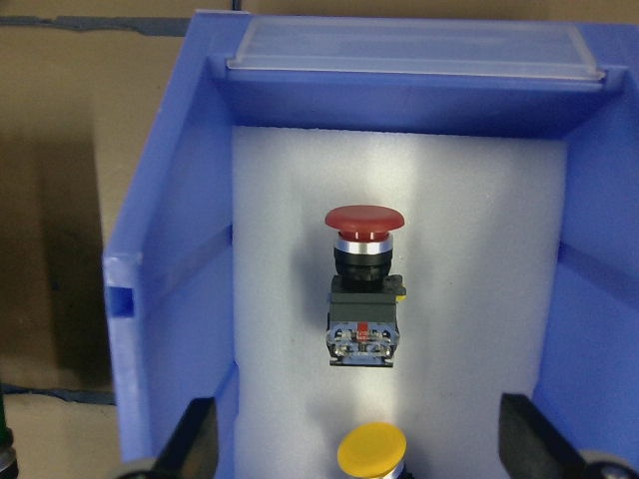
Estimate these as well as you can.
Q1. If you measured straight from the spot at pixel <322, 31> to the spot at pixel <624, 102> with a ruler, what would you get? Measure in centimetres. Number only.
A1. 13.0

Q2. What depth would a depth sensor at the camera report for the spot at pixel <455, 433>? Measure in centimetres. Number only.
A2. 27.0

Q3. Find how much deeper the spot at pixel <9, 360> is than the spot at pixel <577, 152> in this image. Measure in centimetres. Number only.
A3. 9.3

